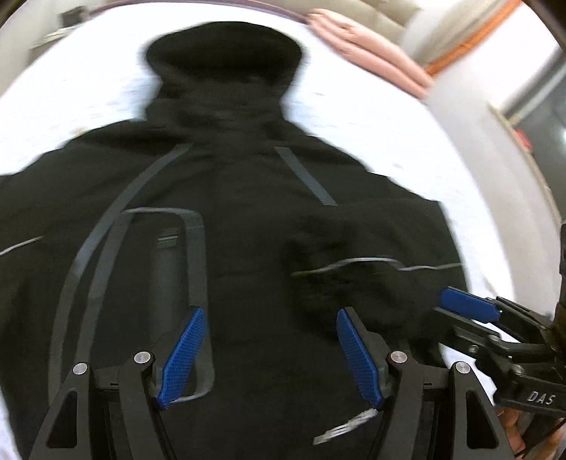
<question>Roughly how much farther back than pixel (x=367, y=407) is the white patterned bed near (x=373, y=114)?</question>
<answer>36.2 cm</answer>
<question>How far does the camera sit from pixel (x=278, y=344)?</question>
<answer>18.7 cm</answer>
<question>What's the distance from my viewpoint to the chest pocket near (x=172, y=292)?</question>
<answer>17.7 cm</answer>
